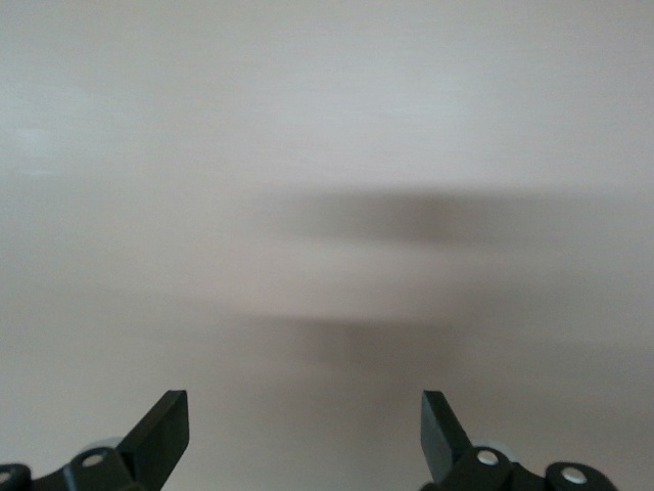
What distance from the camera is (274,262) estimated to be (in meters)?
0.260

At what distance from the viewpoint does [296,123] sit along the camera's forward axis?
23.7 centimetres

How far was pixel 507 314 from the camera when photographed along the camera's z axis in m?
0.239

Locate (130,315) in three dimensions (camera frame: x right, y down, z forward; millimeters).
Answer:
(-148, 49, 292)

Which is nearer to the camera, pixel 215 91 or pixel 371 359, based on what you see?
pixel 215 91

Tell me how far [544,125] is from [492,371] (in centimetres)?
15.0

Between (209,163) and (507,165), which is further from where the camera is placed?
(209,163)

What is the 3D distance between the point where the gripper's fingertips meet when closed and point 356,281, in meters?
0.101

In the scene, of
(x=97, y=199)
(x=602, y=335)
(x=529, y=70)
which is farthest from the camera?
(x=97, y=199)

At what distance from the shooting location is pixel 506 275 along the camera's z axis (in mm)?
234

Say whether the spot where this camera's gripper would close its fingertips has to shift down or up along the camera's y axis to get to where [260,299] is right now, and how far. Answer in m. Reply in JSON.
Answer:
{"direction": "up", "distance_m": 0.029}

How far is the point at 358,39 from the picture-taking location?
8.65 inches

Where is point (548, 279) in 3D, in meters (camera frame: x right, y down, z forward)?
(0.127, 0.017, 0.230)

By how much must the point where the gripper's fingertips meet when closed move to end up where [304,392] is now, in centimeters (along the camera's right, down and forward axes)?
(-0.8, 3.8, 11.4)

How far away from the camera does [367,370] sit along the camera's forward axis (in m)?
0.265

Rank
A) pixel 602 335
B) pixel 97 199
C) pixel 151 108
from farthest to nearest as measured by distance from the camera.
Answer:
pixel 97 199 > pixel 151 108 > pixel 602 335

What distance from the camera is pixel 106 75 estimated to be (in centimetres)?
25.3

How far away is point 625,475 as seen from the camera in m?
0.248

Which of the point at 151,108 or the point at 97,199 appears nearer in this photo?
the point at 151,108

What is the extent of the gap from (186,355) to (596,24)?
12.59 inches

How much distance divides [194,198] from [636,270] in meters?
0.268

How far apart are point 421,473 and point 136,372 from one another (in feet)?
0.733

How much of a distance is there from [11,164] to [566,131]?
1.190ft

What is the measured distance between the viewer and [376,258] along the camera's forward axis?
24.7 cm

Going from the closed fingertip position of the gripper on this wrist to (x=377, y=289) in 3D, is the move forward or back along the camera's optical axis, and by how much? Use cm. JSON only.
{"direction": "forward", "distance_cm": 8.7}

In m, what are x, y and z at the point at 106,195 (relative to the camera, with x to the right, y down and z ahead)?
(-0.155, -0.038, 0.273)

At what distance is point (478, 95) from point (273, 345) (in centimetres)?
20.1
